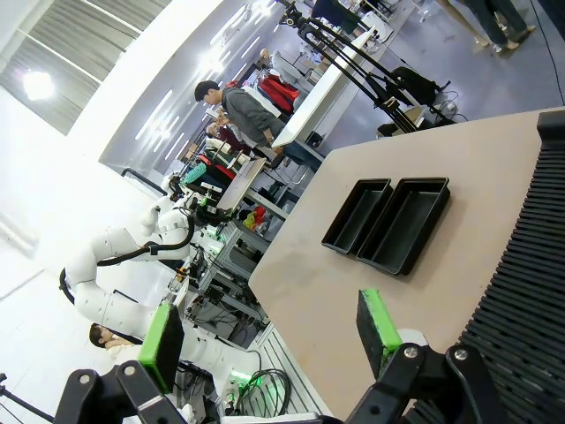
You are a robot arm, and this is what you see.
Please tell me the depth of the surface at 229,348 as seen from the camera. The camera is 100 centimetres from the surface at 229,348.
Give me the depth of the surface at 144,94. It's 404 centimetres away.
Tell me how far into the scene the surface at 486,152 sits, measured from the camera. I'd estimate 47 centimetres.
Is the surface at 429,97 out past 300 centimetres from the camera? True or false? false
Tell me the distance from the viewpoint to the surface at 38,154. Approximately 346 centimetres.
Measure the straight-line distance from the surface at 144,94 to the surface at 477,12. That's roughly 418 centimetres.
